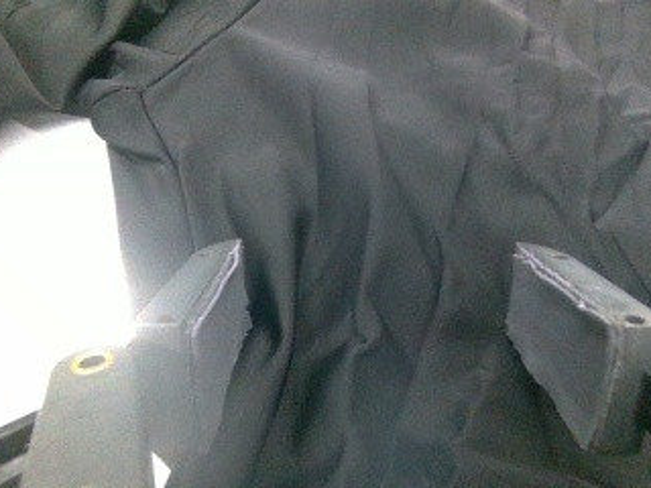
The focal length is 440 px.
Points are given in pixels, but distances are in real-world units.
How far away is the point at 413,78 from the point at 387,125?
0.033m

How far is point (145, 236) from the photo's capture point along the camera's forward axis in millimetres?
122

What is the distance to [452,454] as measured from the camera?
0.094 m

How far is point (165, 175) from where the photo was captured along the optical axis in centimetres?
13.3

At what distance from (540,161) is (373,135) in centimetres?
5.0

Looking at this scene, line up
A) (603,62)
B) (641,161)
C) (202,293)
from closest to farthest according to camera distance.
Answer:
(202,293)
(641,161)
(603,62)

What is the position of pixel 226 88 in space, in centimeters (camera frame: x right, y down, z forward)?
(-3.4, -5.3, 15.1)

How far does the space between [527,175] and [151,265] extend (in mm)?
109

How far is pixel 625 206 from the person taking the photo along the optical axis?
12.2 cm

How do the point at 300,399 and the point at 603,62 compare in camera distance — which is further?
the point at 603,62

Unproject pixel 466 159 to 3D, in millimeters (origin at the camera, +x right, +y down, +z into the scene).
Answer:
(42, -25, 130)

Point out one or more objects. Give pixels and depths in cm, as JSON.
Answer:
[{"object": "fabric", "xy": [375, 234], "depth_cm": 12.0}]

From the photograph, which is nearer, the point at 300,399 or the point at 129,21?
the point at 300,399

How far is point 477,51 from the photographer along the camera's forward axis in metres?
0.157

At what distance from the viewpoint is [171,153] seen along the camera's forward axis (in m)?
0.134

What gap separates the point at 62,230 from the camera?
12.8 centimetres

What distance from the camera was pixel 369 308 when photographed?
0.372 feet

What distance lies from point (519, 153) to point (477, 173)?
0.051 feet
